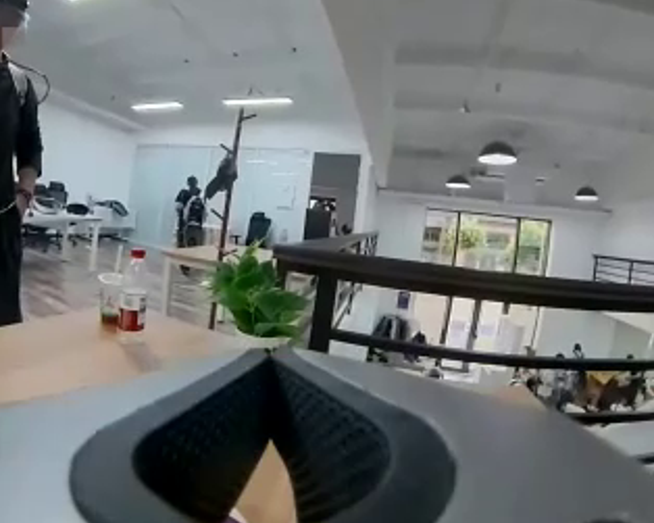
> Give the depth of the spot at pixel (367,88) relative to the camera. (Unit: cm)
Looks like 216.7 cm.
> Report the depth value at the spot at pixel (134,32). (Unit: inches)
It's 122.1 in away.
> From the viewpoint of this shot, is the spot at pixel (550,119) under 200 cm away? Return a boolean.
False
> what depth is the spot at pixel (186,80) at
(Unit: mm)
Maybe 4651 mm.
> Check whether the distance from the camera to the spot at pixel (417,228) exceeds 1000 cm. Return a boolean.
False
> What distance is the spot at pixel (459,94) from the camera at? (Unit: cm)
Around 426.0 cm.
